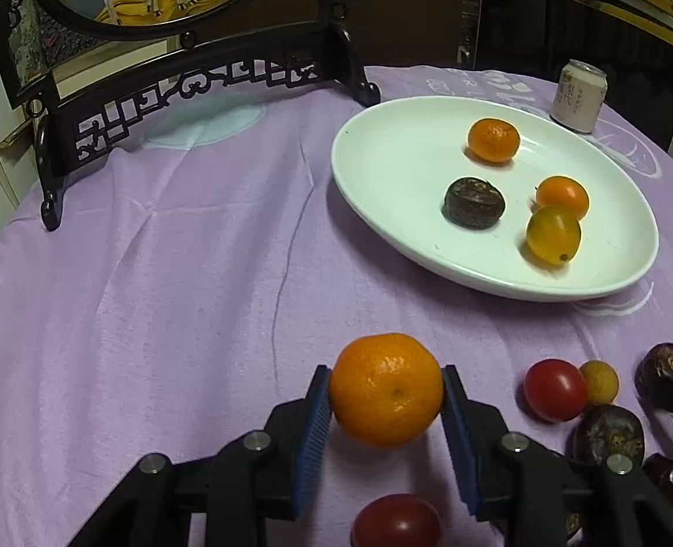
In terms of depth, which comes first from the camera: the white oval plate near (384, 163) or the white can near (579, 95)?

the white oval plate

Let me check the distance from the white can near (579, 95) to the orange tangerine near (385, 390).

44.7 centimeters

From the camera's point of view, is the orange tangerine near (385, 390) or the yellow-orange tomato near (554, 234) farther away?

the yellow-orange tomato

